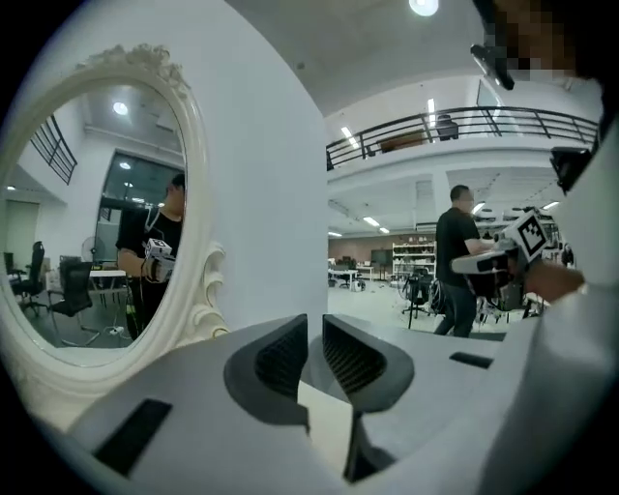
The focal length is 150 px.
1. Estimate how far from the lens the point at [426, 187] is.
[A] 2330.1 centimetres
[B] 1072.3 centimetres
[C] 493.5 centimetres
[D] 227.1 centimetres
[D]
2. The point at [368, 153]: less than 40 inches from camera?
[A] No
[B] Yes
[A]
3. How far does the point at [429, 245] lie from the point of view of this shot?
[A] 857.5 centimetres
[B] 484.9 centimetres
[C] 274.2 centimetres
[B]
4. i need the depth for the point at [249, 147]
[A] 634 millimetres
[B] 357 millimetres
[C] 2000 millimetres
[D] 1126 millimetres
[B]
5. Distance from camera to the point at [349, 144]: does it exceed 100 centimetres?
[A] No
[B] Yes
[B]
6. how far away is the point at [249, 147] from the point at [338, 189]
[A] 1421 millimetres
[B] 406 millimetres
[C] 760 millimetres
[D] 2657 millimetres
[D]
